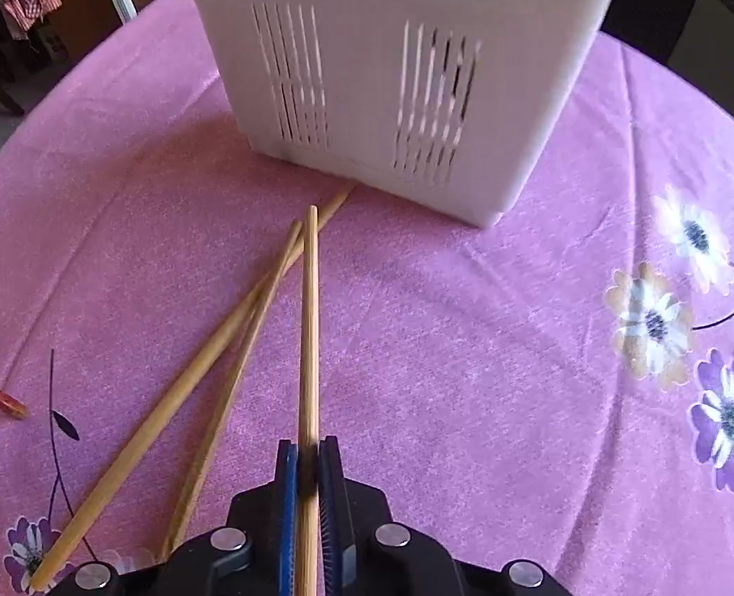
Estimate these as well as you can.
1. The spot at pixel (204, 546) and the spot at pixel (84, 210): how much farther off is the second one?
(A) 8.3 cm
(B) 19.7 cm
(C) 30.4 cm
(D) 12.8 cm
(D) 12.8 cm
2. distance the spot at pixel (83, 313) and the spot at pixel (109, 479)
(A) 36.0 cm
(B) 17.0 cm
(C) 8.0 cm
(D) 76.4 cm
(C) 8.0 cm
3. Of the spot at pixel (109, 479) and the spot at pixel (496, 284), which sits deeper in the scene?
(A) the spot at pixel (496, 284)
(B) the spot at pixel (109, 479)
(A) the spot at pixel (496, 284)
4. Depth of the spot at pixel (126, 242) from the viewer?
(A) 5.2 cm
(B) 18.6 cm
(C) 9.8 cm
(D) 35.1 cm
(B) 18.6 cm
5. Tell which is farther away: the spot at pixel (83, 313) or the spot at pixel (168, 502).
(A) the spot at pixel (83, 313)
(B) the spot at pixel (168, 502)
(A) the spot at pixel (83, 313)
